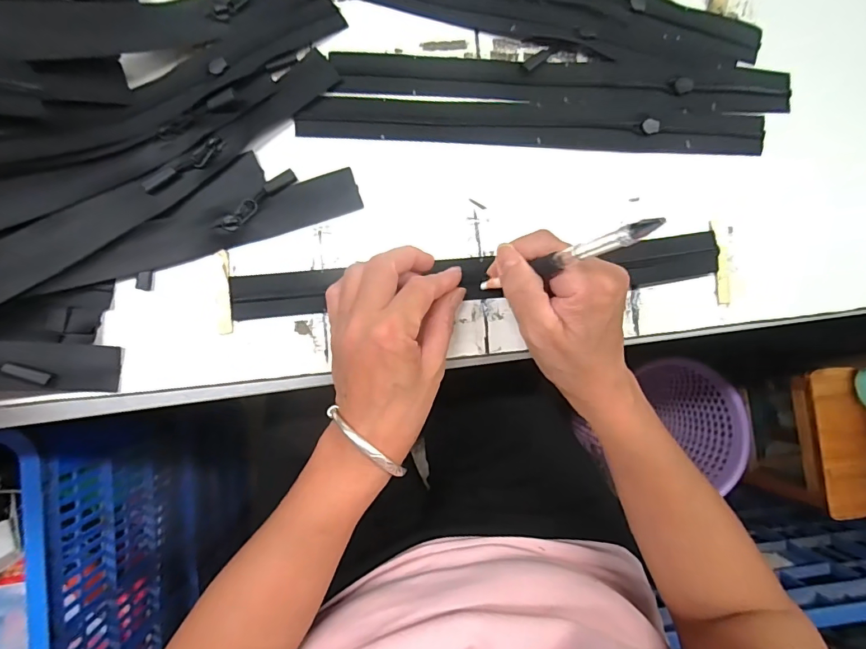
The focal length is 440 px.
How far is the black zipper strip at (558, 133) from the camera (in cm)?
32.7
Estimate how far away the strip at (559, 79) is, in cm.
33.1
